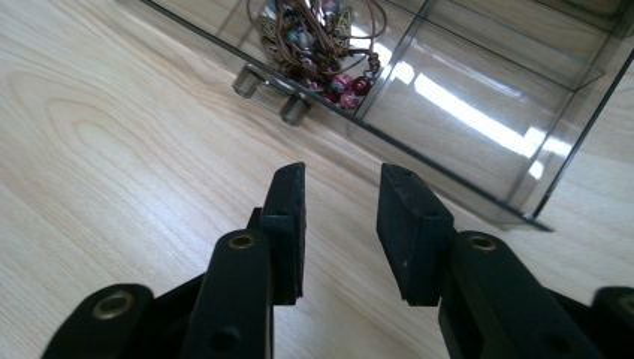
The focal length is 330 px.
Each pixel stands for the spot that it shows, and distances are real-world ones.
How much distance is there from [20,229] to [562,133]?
0.258 m

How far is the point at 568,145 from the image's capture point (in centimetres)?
13.7

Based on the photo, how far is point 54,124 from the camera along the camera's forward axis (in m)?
0.168

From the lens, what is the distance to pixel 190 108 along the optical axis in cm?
16.0

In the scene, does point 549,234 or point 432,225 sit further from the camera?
point 549,234

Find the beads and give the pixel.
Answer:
[319, 33]

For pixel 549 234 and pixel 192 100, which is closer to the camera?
pixel 549 234

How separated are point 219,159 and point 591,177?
0.533ft

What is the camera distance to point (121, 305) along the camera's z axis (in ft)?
0.180

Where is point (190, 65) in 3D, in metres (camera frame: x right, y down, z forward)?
(-0.064, -0.058, 0.164)

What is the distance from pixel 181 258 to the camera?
5.88 inches

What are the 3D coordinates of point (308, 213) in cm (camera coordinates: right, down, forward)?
(-0.3, 1.5, 14.6)

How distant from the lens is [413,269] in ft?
0.253

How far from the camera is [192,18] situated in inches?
6.61

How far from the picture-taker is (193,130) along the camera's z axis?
0.520 ft

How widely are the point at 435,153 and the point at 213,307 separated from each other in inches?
4.65

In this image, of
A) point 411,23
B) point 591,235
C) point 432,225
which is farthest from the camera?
point 411,23

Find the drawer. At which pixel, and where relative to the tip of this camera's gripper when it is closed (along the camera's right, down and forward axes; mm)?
[480, 121], offset (64, -32, 30)

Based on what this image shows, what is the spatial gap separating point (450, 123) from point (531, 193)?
4.4 cm
